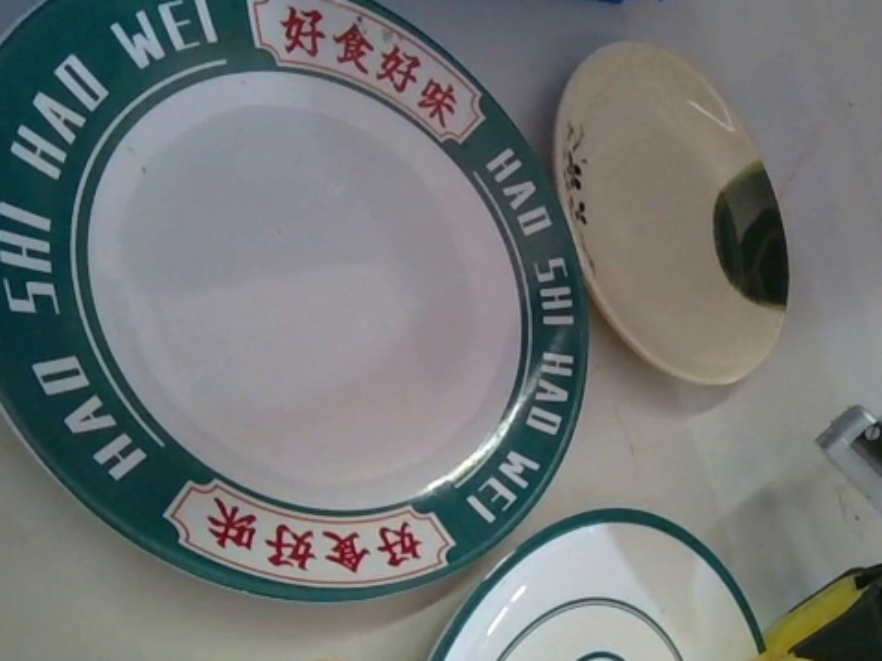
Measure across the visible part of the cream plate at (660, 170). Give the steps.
Real size ≈ 15.0 cm
Opposite edges: (621, 42), (725, 382)
Size in pixels = √((725 - 621)² + (382 - 42)²) = 356 px
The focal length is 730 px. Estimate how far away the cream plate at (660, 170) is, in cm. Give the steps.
Distance from the camera = focal length · real size / size in pixels = 730 · 15.0 / 356 = 30.8 cm
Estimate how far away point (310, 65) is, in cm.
21.6
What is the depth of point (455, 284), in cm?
24.2
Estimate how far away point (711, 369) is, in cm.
31.4
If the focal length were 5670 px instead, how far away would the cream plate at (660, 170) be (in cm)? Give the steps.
Distance from the camera = focal length · real size / size in pixels = 5670 · 15.0 / 356 = 238.9 cm
